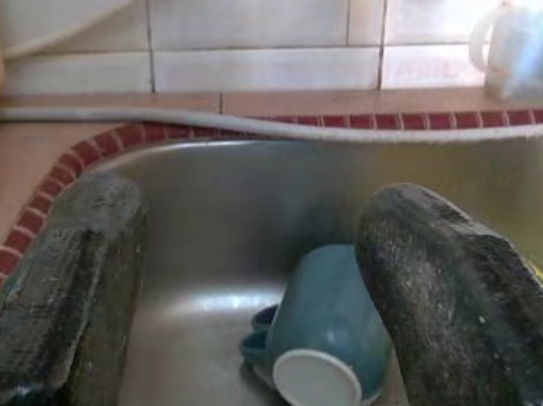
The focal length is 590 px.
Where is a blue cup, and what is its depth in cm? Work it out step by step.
Position in the image: (318, 347)
Opposite edges: (285, 295), (383, 376)
Span in pixels = sqrt((383 - 285)^2 + (376 - 295)^2) = 127 px
Physical span: about 7.6 cm
Distance = focal length * physical span / span in pixels = 590 * 7.6 / 127 = 35.3 cm
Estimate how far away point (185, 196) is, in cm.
42.0
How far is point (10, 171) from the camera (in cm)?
35.1
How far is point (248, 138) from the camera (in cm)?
41.4
